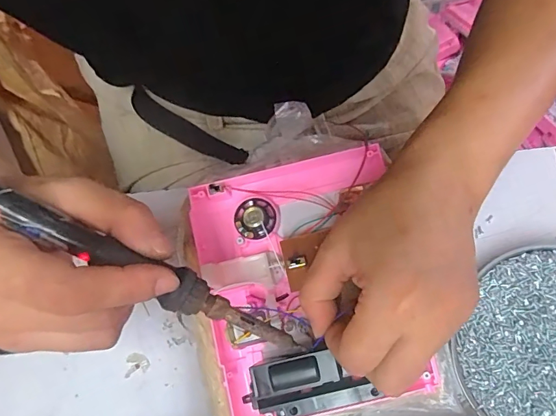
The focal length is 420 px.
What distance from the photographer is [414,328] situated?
18.1 centimetres

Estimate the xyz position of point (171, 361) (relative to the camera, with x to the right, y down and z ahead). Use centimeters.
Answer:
(-7.6, 11.5, 31.1)

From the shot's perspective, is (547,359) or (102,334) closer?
(102,334)

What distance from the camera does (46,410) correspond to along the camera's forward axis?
317mm

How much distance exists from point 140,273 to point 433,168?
150mm

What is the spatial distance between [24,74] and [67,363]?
41.6cm

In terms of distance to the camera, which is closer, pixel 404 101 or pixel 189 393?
pixel 189 393

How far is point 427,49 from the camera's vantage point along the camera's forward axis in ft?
1.548

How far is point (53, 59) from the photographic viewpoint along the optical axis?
60.9 cm

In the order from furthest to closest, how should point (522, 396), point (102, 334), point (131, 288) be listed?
point (522, 396), point (102, 334), point (131, 288)

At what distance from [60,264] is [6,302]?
0.029 meters

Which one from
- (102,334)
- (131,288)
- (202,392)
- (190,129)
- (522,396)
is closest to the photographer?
(131,288)

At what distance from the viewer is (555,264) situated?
0.257m

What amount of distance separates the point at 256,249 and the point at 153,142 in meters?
0.185

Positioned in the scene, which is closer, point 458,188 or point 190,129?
point 458,188

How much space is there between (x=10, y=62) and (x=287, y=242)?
19.23 inches

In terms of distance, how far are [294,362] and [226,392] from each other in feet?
0.186

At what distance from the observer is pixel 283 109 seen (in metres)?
0.313

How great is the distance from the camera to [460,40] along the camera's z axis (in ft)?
2.881

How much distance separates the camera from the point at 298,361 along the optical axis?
229 mm

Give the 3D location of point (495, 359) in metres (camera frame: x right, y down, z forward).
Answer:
(0.146, 0.102, 0.251)

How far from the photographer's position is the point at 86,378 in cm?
31.8

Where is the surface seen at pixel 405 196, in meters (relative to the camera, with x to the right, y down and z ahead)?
(0.064, -0.005, 0.204)
